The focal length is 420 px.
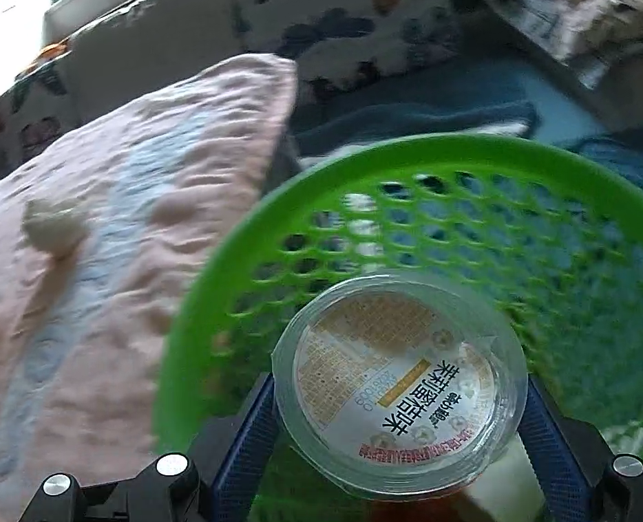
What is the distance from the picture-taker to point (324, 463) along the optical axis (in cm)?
10.0

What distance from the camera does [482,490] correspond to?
24.2 cm

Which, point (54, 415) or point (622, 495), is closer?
point (622, 495)

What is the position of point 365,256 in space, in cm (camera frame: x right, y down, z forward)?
(2.8, -0.3, 27.4)

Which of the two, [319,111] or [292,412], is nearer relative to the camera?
[292,412]

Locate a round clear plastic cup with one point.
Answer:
(398,385)

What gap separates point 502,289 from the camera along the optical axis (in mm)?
292

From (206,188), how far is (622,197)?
10.65 inches

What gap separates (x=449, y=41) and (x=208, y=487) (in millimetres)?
1193

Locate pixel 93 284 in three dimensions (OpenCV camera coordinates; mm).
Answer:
(-169, 16, 279)

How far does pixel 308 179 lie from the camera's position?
23.7 cm

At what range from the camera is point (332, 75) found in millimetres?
1035

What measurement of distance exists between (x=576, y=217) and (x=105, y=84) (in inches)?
51.14

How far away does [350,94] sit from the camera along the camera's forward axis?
1.030 meters

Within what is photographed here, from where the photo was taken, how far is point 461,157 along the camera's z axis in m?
0.235

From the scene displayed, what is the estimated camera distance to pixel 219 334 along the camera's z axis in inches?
8.10

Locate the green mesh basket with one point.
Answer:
(450,158)

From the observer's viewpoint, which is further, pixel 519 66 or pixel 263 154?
pixel 519 66

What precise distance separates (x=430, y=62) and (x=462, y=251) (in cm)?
93.1
